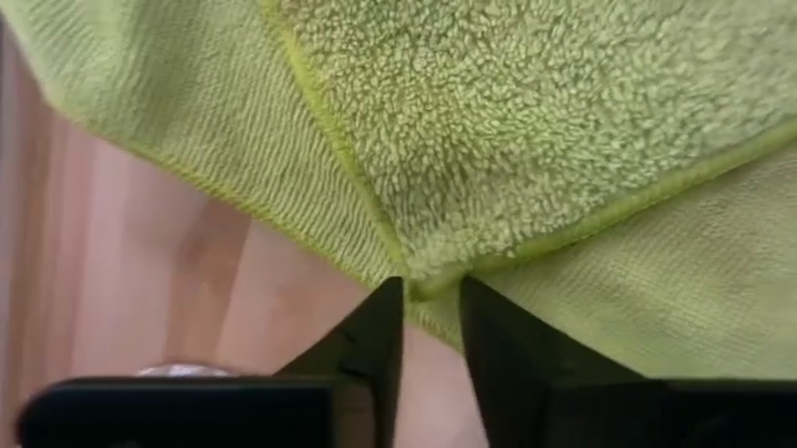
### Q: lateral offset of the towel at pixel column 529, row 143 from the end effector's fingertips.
Probably 0.8 inches to the right.

